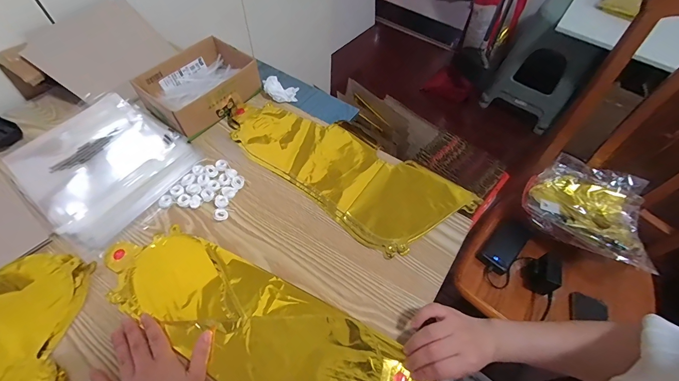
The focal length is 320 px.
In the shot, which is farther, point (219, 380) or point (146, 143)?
point (146, 143)

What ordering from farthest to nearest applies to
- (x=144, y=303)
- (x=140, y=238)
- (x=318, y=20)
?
(x=318, y=20)
(x=140, y=238)
(x=144, y=303)

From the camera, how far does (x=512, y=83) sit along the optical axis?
1.727 metres

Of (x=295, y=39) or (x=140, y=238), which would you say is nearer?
(x=140, y=238)

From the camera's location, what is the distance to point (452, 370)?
35.3 cm

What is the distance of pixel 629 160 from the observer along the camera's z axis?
108.5 cm

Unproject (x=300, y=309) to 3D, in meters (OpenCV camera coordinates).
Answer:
(-0.051, 0.154, 0.414)

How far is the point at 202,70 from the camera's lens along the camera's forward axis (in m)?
0.629

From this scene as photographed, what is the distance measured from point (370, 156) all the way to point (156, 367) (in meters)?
0.418

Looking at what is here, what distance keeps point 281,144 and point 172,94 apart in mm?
235

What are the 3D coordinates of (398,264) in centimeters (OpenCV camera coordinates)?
(8.3, 10.5, 46.0)

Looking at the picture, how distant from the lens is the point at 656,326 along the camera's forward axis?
0.359m

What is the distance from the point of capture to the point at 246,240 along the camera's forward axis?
46.7 cm

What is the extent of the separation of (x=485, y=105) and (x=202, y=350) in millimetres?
1942

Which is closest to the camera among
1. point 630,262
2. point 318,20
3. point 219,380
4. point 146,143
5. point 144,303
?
point 219,380

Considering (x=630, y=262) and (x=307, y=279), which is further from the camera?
(x=630, y=262)

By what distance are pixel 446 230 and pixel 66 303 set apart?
0.530 metres

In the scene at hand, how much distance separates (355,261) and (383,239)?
5.4 cm

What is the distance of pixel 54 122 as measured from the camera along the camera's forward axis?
0.589 meters

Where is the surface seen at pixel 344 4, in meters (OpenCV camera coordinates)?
(0.019, -0.841, 1.438)

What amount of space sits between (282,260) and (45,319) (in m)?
0.300

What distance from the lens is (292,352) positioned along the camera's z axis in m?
0.386

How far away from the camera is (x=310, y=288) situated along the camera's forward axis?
0.433 meters
